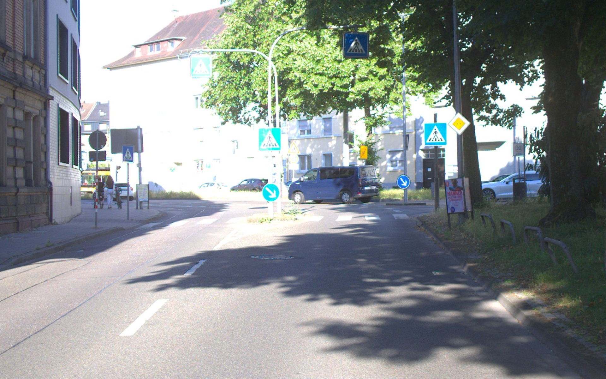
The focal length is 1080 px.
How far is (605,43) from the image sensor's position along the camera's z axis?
22.2 meters

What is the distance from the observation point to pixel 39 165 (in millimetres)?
32395

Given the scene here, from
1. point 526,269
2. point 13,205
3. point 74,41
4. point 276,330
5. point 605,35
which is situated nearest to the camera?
point 276,330

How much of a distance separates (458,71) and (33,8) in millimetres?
12588

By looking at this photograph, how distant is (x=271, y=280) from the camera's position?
50.8 feet

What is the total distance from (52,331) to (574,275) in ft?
21.8

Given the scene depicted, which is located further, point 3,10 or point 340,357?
point 3,10

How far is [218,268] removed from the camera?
1698 cm

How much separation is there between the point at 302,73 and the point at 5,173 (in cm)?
3619

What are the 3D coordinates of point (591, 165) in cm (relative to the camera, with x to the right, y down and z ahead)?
(701, -49, 2605)

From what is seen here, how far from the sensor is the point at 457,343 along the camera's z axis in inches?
388

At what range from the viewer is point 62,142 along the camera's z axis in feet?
116

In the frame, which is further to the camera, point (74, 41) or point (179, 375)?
point (74, 41)

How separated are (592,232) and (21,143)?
16737mm

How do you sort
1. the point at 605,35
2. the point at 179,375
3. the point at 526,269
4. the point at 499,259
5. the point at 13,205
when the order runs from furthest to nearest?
the point at 13,205 → the point at 605,35 → the point at 499,259 → the point at 526,269 → the point at 179,375

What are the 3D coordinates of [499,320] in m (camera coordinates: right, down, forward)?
(2.12, 1.43, 11.56)

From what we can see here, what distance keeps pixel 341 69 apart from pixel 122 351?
167 ft

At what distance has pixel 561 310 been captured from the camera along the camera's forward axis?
11.4 meters

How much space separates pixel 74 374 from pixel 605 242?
1111cm

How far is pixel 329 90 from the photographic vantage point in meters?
59.8

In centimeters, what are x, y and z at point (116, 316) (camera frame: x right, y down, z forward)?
(-198, 140, 1163)

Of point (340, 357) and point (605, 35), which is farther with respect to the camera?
point (605, 35)

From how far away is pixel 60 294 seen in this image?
14098 millimetres
